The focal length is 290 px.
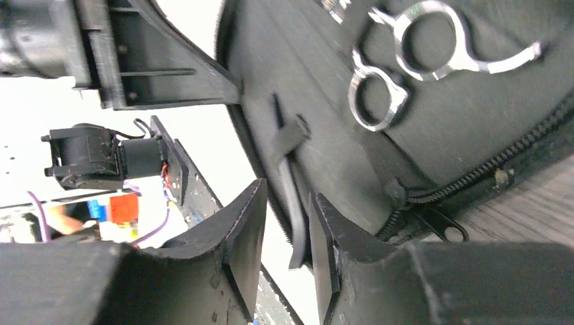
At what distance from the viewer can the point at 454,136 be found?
10.2cm

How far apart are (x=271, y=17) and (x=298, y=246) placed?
153 millimetres

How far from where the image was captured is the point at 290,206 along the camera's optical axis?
184mm

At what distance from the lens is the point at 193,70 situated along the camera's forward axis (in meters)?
0.21

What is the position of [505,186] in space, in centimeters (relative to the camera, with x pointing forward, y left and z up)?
(9.2, -6.9, -0.7)

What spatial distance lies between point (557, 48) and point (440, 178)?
5.0cm

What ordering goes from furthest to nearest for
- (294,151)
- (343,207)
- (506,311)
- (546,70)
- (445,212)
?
(294,151) > (343,207) > (445,212) > (546,70) > (506,311)

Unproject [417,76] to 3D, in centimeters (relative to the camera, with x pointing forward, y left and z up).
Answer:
(10.8, -4.8, 3.2)

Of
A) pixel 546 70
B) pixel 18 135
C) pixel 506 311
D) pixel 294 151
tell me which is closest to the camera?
pixel 506 311

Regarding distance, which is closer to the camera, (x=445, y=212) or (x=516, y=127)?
(x=516, y=127)

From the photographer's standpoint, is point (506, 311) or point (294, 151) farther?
point (294, 151)

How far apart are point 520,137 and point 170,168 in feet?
1.44

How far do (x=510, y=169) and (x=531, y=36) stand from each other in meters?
0.04

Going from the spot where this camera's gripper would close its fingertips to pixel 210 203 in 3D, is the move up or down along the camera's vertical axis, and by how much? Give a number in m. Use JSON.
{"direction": "down", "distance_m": 0.030}

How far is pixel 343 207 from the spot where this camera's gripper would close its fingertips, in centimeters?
3.4

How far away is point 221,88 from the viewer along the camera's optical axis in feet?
0.71

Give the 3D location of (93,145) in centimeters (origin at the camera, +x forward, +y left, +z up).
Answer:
(39.2, 26.4, 2.4)

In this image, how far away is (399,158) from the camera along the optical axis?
12.2cm

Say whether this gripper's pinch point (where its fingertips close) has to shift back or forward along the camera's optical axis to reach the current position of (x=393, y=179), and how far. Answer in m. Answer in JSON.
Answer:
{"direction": "back", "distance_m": 0.025}

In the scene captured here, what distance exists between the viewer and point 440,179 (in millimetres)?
108

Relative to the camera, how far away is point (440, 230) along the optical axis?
0.365 feet

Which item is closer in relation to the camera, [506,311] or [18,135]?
[506,311]

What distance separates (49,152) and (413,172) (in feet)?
1.42

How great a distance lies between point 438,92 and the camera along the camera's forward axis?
10.4 centimetres

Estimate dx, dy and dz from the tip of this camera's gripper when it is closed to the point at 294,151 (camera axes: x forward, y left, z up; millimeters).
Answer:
(35, -7, 24)

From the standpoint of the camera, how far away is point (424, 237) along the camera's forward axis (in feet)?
0.39

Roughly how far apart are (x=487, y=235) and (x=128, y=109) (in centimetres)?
21.4
